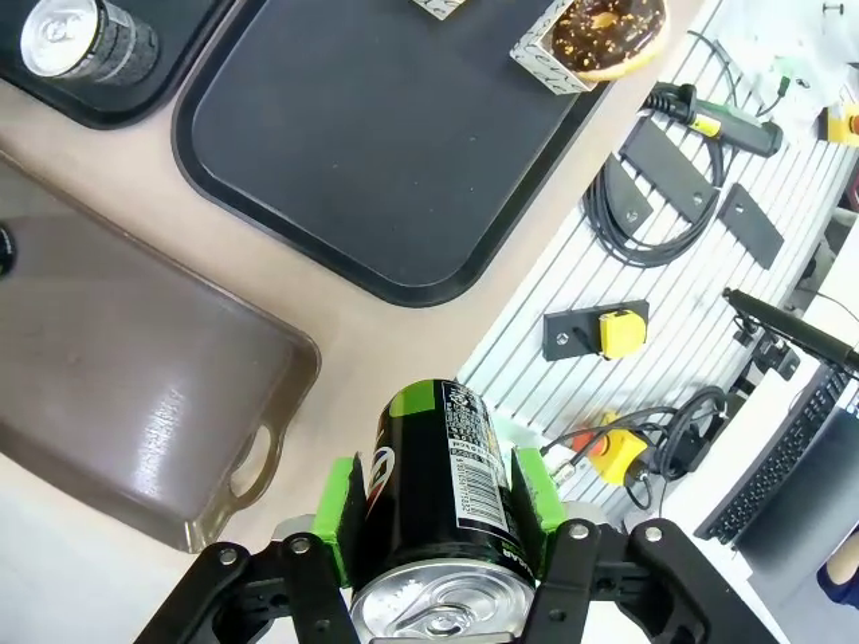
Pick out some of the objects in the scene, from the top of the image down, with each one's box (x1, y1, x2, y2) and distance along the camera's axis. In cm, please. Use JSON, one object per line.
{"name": "black tray", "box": [173, 0, 601, 307], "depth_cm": 33.8}
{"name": "black tray", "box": [0, 0, 235, 129], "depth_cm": 27.0}
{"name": "chocolate frosted donut", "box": [552, 0, 667, 80], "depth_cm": 27.1}
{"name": "patterned paper box", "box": [510, 0, 596, 95], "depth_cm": 29.2}
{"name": "black metal plate", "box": [621, 118, 714, 223], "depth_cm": 51.5}
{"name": "black metal plate", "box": [605, 154, 652, 237], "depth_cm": 54.2}
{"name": "brown plastic tray", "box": [0, 161, 319, 551], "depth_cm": 36.9}
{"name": "black metal plate", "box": [718, 184, 784, 270], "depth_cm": 58.1}
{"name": "black metal plate", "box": [542, 301, 650, 361], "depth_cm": 59.3}
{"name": "black computer keyboard", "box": [695, 366, 850, 543], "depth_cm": 68.9}

